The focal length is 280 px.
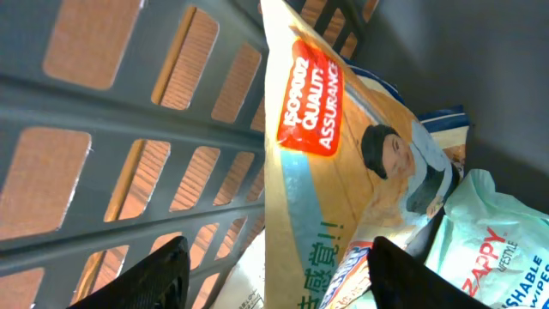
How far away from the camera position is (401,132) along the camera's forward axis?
0.292 feet

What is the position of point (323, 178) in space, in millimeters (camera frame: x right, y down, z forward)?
(12, 6, 71)

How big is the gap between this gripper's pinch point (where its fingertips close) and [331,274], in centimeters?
2.8

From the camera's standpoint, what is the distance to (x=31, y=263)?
0.213 feet

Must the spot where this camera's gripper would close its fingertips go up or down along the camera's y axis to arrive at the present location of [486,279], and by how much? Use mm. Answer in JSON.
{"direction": "down", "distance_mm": 20}

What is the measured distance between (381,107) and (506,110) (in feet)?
0.328

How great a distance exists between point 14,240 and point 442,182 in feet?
0.445

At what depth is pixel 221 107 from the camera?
0.302 feet

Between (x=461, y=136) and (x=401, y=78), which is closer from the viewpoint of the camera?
(x=461, y=136)

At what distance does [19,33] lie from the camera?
0.045m

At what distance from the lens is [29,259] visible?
0.211ft

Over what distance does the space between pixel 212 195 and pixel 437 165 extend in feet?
0.295

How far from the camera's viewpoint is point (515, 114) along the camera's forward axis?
0.453ft

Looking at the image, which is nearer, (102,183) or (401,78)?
(102,183)

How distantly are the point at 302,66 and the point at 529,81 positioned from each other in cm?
13.6

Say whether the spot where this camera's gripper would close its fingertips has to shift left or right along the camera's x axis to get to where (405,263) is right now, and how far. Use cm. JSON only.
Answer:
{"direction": "right", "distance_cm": 3.5}

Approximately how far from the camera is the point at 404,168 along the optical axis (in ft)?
0.281

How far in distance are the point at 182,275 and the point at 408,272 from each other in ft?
0.226

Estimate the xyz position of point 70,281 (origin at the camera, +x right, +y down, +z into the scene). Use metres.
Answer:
(-0.057, 0.035, 0.077)

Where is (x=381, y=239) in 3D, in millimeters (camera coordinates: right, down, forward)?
(33, 27, 88)

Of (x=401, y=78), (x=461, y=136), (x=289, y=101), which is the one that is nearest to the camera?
(x=289, y=101)

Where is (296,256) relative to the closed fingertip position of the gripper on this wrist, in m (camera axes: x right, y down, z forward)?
(0.006, -0.008, -0.024)

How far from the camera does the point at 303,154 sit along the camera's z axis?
2.75 inches

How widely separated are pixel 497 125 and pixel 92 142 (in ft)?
0.570

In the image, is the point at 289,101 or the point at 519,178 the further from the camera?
the point at 519,178

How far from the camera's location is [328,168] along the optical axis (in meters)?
0.071

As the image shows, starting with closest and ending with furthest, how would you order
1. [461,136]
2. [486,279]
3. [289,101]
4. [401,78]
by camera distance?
[289,101], [486,279], [461,136], [401,78]
